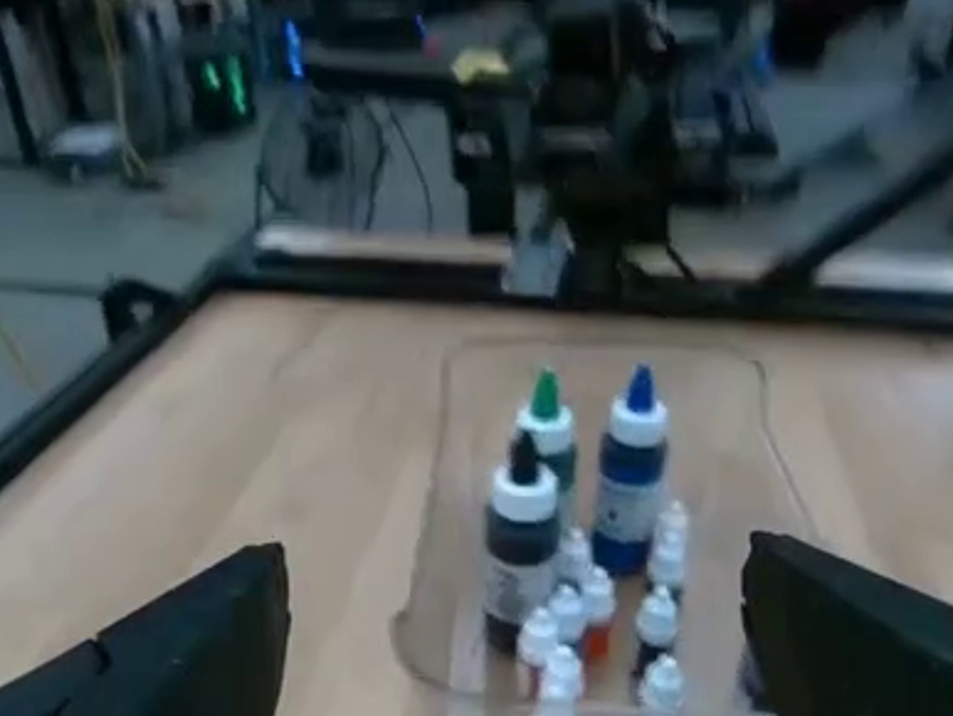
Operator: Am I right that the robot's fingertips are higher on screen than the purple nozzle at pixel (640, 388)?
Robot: no
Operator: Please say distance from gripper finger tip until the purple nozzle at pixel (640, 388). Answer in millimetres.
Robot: 295
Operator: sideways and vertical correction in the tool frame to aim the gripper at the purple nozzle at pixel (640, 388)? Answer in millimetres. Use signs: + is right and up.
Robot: [88, -64]
